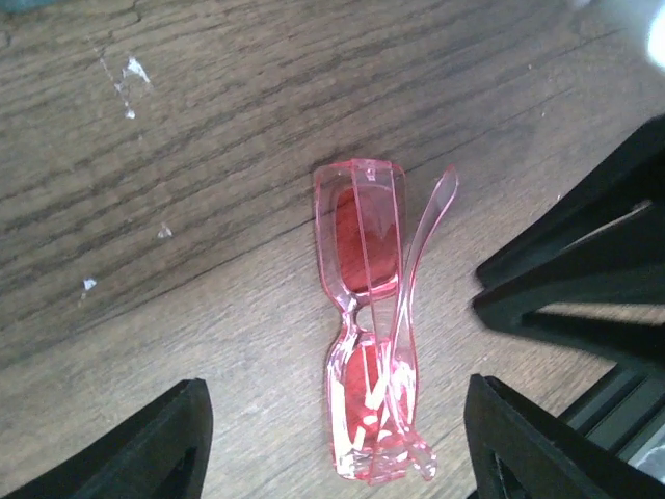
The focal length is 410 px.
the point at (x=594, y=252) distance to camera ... 0.110 m
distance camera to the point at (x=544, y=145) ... 0.237 m
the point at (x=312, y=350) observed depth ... 0.189 m
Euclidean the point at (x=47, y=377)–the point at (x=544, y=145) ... 0.269 m
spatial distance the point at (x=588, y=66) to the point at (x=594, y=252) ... 0.198 m
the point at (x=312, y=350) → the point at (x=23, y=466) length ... 0.117 m
